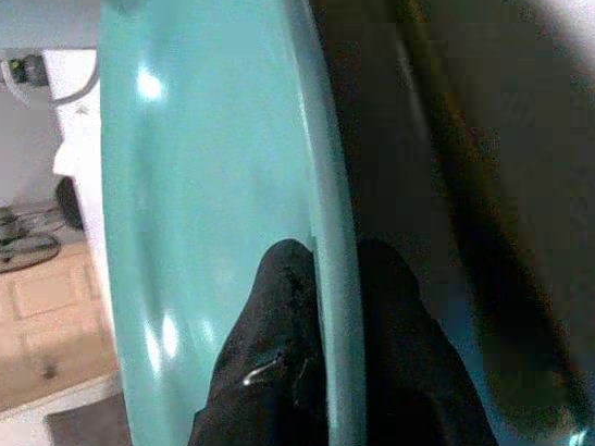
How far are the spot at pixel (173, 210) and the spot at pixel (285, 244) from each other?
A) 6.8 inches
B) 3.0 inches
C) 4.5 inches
C
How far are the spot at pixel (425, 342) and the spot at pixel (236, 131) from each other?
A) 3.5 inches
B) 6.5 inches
A
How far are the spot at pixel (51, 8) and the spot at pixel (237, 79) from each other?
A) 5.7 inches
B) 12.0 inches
A
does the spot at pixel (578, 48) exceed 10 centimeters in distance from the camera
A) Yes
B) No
B
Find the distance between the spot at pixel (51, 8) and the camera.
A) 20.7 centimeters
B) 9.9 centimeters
A
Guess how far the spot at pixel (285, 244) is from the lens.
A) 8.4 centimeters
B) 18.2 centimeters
A
